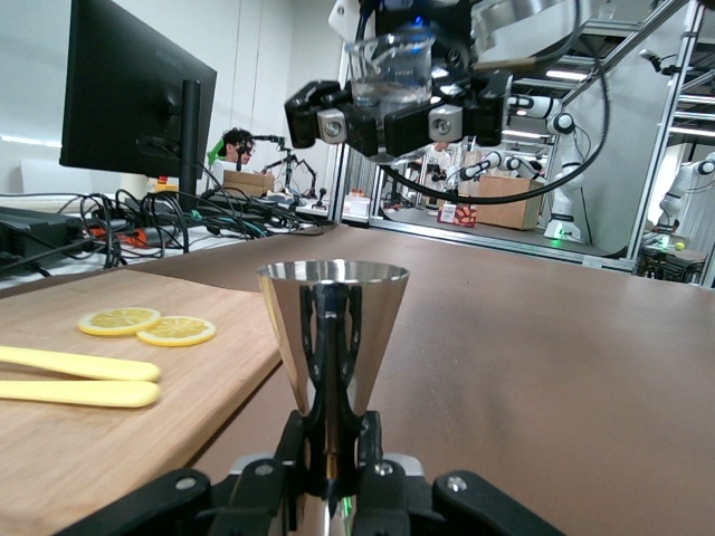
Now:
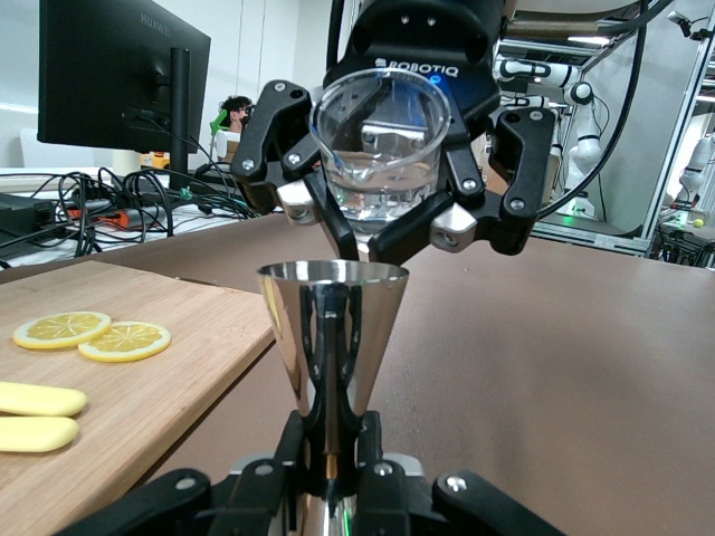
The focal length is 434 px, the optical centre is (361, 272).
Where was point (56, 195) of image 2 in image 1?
[78, 215]
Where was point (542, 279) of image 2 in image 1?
[538, 291]
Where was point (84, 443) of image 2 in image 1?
[166, 403]
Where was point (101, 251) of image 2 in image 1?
[127, 264]
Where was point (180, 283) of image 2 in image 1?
[210, 288]
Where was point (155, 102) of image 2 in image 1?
[166, 130]
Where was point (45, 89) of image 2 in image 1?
[70, 117]
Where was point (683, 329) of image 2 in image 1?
[671, 333]
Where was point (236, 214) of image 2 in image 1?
[243, 235]
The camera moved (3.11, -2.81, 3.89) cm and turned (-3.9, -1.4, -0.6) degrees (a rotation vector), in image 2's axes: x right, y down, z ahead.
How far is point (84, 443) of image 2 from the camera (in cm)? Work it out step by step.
Match in image 1: (166, 403)
Lens distortion: small
With the camera's turn undone = (166, 403) rotated by (3.9, 1.4, 0.6) degrees = (181, 368)
Parallax in x = 181 − 84 = 97 px
Pixels from centre = 181 − 361 = -180 px
Depth = (focal length × move right − pixels from centre × move ahead) ÷ parallax = (434 × 3.11 − (-180) × 3.89) ÷ 97 = (1349.74 − (-700.2)) ÷ 97 = 2049.94 ÷ 97 = 21.1 cm
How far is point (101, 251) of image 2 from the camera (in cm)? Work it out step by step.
Match in image 1: (127, 264)
Lens distortion: small
With the camera's turn undone = (127, 264) rotated by (3.9, 1.4, 0.6) degrees = (140, 232)
Parallax in x = 140 − 101 = 39 px
Pixels from centre = 140 − 361 = -221 px
Depth = (focal length × move right − pixels from centre × move ahead) ÷ parallax = (434 × 3.11 − (-221) × 3.89) ÷ 39 = (1349.74 − (-859.69)) ÷ 39 = 2209.43 ÷ 39 = 56.7 cm
